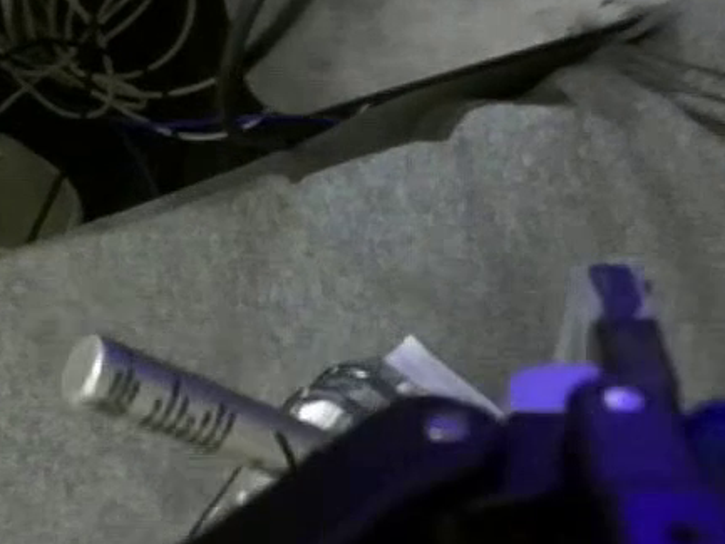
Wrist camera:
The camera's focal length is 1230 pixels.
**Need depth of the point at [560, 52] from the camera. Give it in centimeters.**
38.3

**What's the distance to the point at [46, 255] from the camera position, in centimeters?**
44.1

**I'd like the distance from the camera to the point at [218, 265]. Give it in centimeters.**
41.2

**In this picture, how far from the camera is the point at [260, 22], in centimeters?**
40.5

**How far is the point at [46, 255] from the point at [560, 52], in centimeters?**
19.2

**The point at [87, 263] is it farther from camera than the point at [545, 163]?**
Yes.

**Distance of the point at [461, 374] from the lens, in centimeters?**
37.8

